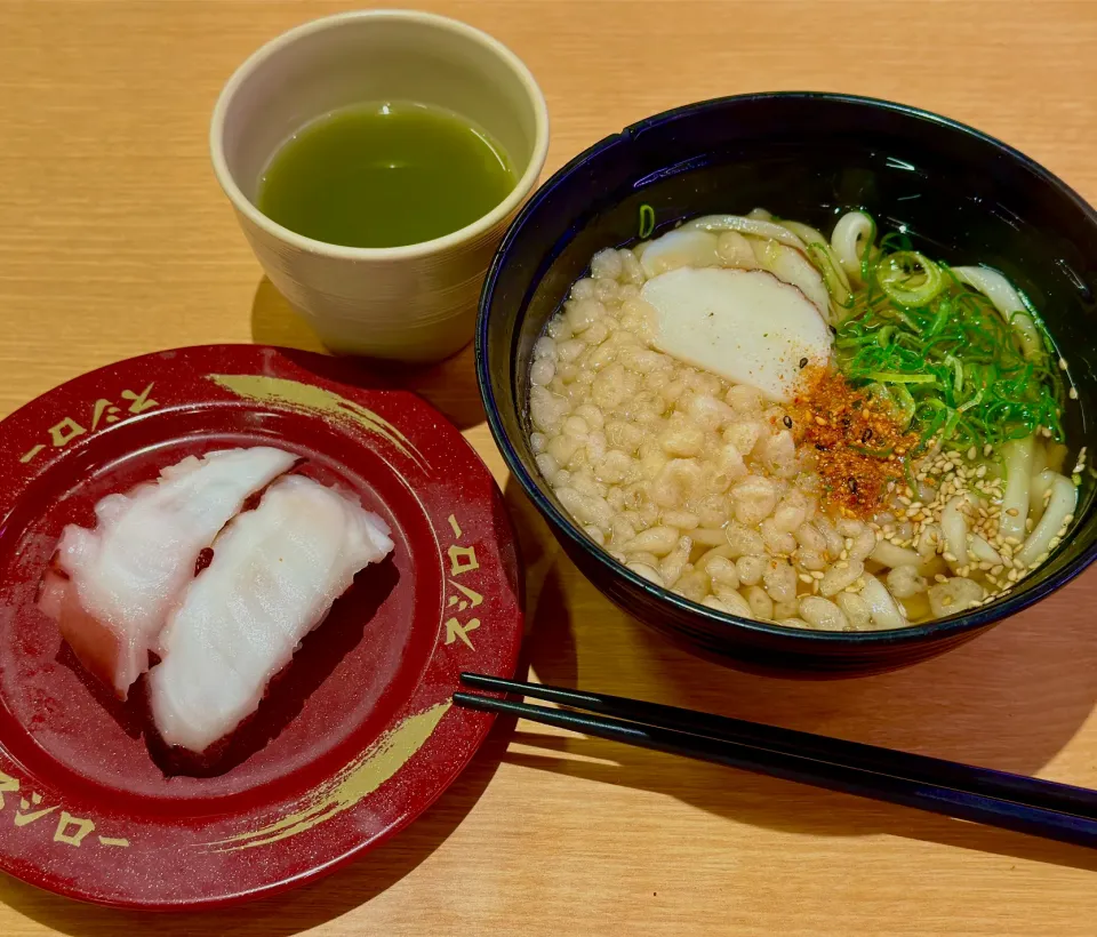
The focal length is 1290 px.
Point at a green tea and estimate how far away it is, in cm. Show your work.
Location: (385, 176)
Edges: (259, 185), (509, 165)
Apparent size = sqrt((509 - 259)**2 + (185 - 165)**2) = 251 px
Physical size ~ 6.2 cm
Distance from the camera = focal length * physical size / apparent size = 1290 * 6.2 / 251 = 31.9 cm
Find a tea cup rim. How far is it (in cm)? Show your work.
Location: (401, 249)
Edges: (209, 142), (547, 137)
Apparent size = sqrt((547 - 209)**2 + (142 - 137)**2) = 338 px
Physical size ~ 7.6 cm
Distance from the camera = focal length * physical size / apparent size = 1290 * 7.6 / 338 = 29.0 cm
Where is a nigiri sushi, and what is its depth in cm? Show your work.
Location: (256, 606)
Edges: (160, 734), (343, 494)
Apparent size = sqrt((343 - 160)**2 + (734 - 494)**2) = 302 px
Physical size ~ 6.4 cm
Distance from the camera = focal length * physical size / apparent size = 1290 * 6.4 / 302 = 27.3 cm
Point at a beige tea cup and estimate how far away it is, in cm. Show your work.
Location: (375, 72)
Edges: (371, 10), (385, 357)
Apparent size = sqrt((385 - 371)**2 + (357 - 10)**2) = 347 px
Physical size ~ 8.2 cm
Distance from the camera = focal length * physical size / apparent size = 1290 * 8.2 / 347 = 30.5 cm
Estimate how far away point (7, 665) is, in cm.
27.6
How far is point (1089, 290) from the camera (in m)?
0.274
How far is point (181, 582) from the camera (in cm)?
28.0
